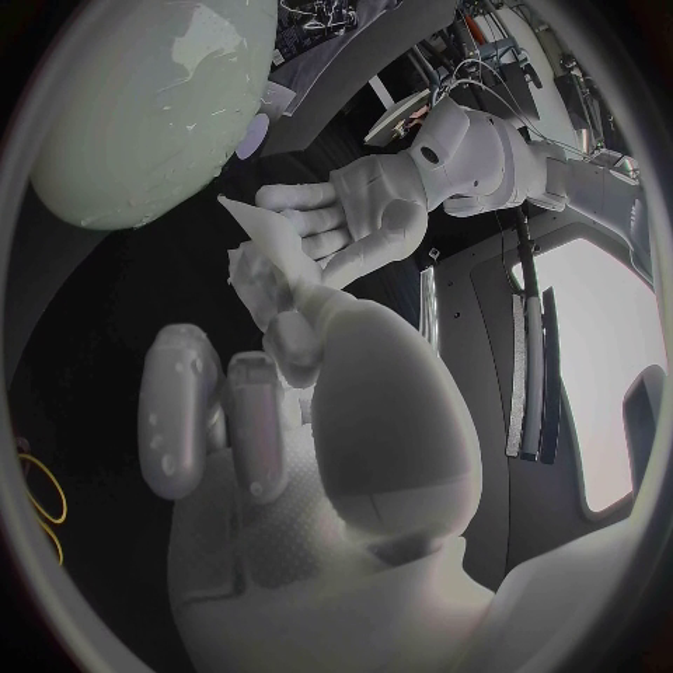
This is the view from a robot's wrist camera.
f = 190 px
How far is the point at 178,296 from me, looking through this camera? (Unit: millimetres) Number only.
471
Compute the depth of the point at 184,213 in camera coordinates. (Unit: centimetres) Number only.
49.8
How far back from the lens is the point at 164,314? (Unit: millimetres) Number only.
432
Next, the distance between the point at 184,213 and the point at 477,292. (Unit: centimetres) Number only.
295.0
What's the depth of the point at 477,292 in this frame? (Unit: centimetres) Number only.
207.8
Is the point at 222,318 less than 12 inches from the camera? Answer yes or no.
no
